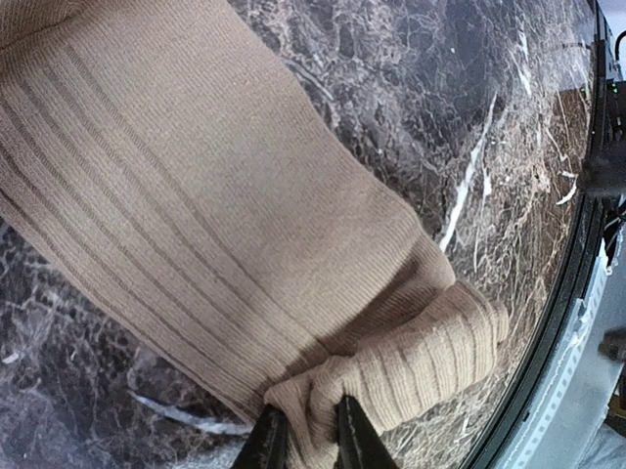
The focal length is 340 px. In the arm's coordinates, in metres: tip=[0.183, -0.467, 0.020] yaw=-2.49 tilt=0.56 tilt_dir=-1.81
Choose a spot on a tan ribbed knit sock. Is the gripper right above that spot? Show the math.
Tan ribbed knit sock: pixel (172, 170)
Where the gripper would land: (312, 413)
Offset right in the image ~ -0.035 m
Offset up in the image ~ 0.072 m
Image right, in the arm's axes = (cos(yaw), sin(yaw)) = (cos(-2.49), sin(-2.49)) = (-0.795, -0.606)
Image up, in the arm's axes = (-sin(yaw), cos(yaw)) = (0.606, -0.795)
Move = offset right * image right + offset up * image up = -0.035 * (-0.795, -0.606) + 0.072 * (0.606, -0.795) = (0.071, -0.036) m
New position = tip + move = (0.183, -0.467) + (0.071, -0.036) = (0.254, -0.503) m
Length of the move = sqrt(0.071**2 + (-0.036)**2) = 0.080 m
Lined up (within 0.02 m)? 0.080 >= 0.02, so no
